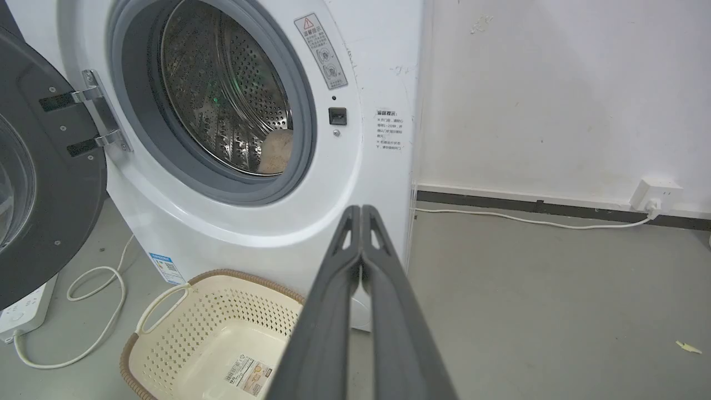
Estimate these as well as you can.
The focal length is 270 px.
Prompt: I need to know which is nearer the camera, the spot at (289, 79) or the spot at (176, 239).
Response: spot at (289, 79)

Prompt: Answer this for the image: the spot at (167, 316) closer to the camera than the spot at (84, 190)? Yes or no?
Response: No.

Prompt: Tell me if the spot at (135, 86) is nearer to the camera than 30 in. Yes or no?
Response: Yes.

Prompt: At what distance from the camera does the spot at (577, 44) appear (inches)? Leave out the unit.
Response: 24.8

